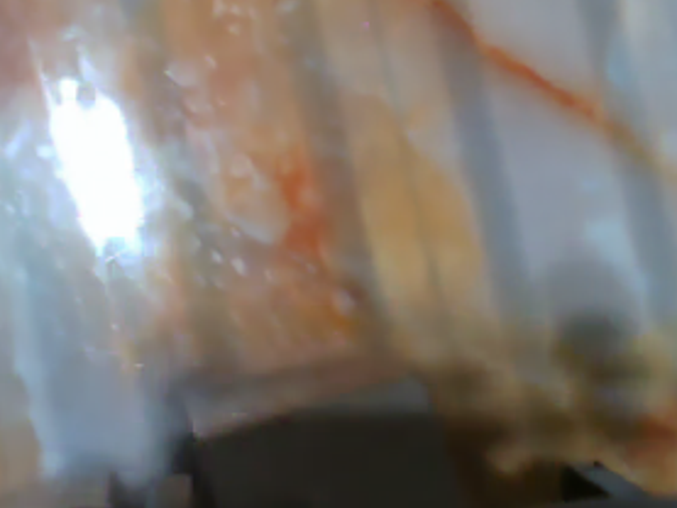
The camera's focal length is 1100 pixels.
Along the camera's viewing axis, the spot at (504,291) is 34.0 cm out.
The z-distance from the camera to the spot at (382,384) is 26.7 cm.
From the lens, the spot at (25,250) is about 31.4 cm away.
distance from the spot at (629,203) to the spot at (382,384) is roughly 12.0 cm
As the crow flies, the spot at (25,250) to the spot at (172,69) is 6.9 cm.
